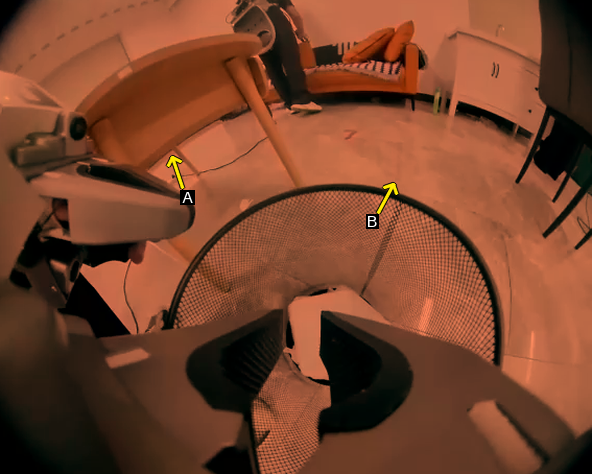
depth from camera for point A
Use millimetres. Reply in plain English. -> Point A sits 1747 mm from the camera.
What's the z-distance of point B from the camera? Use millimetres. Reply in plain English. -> The z-distance from the camera to point B is 472 mm.
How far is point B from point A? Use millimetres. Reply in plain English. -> Point A lies at a distance from point B of about 2590 mm.
